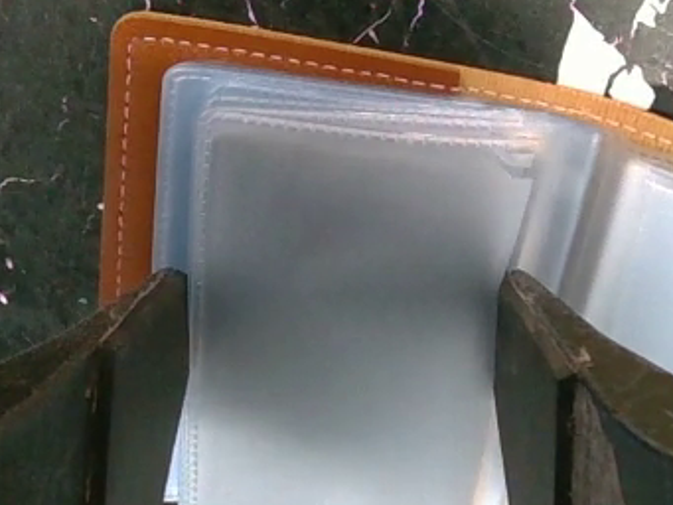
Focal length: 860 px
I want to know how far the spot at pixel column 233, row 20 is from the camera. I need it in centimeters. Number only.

14.1

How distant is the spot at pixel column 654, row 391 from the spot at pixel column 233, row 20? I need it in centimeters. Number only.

9.0

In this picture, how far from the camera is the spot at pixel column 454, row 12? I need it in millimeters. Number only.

135

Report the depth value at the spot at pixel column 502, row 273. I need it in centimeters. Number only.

14.3

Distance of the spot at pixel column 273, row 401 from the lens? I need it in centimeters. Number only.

15.8

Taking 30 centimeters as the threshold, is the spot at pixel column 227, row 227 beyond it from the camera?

No

